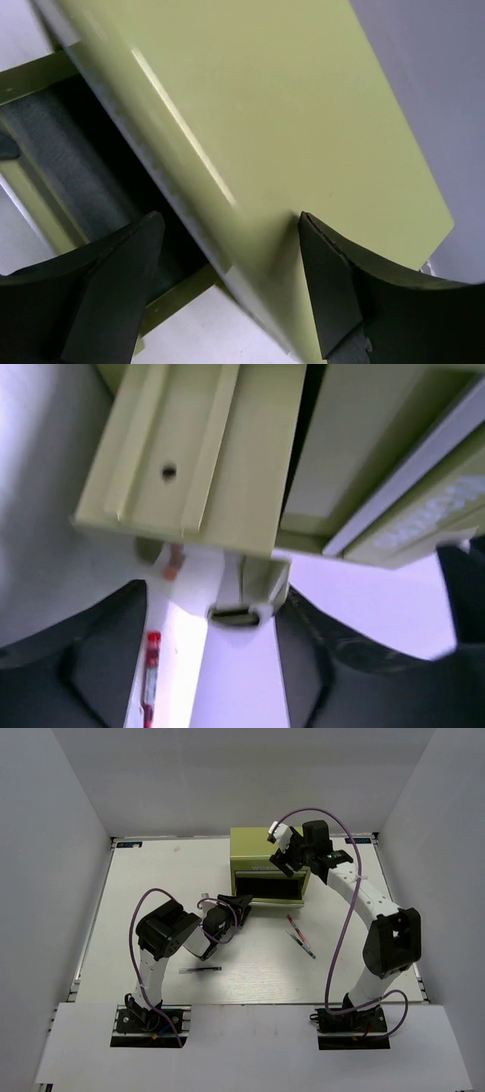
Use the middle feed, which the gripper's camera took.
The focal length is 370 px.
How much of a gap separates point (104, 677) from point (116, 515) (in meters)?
0.043

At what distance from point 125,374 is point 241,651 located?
0.637 meters

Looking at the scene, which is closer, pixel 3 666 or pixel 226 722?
pixel 3 666

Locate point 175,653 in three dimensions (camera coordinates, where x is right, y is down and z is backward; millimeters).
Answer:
(-72, 115, -387)

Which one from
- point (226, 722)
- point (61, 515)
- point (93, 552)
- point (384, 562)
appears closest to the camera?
point (61, 515)

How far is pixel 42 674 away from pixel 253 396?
0.088 metres

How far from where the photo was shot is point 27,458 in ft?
0.343

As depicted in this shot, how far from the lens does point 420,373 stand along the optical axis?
4.50 inches

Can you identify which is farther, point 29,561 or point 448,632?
point 448,632

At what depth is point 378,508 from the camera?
21.2 cm

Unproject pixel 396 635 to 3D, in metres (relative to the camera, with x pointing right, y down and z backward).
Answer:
(0.286, 0.167, -0.694)

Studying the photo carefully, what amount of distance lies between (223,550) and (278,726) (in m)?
0.657

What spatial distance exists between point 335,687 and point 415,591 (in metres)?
0.718

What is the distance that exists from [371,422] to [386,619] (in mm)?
626

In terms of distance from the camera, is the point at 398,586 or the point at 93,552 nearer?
the point at 93,552

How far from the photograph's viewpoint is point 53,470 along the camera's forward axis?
11.9cm

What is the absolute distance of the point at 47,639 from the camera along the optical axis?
8.2cm

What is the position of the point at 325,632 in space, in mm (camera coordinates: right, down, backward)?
(20, 21, -91)

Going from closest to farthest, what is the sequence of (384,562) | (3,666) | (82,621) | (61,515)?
(3,666) < (82,621) < (61,515) < (384,562)

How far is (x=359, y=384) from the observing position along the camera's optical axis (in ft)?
0.409

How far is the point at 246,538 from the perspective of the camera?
9.4 cm

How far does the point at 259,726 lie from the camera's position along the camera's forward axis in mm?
664

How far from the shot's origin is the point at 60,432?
0.389 ft
